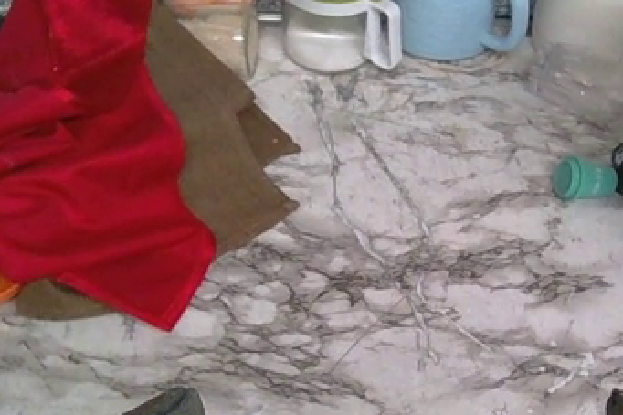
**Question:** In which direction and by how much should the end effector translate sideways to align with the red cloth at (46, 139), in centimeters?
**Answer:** 23.7 centimetres left or so.

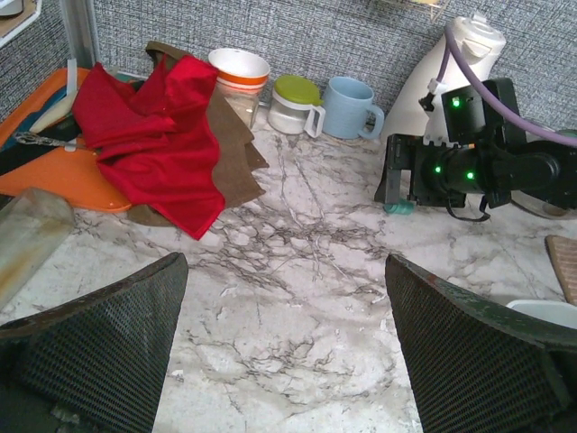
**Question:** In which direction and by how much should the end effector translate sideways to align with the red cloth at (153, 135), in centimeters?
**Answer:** 18.5 centimetres left or so.

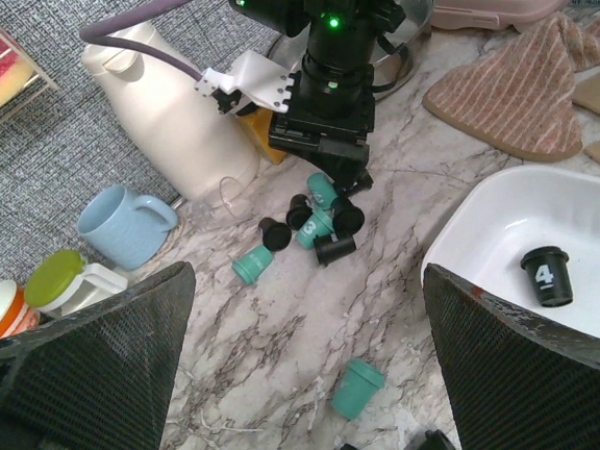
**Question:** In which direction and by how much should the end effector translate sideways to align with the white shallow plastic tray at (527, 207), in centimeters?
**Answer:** 21.1 centimetres right or so.

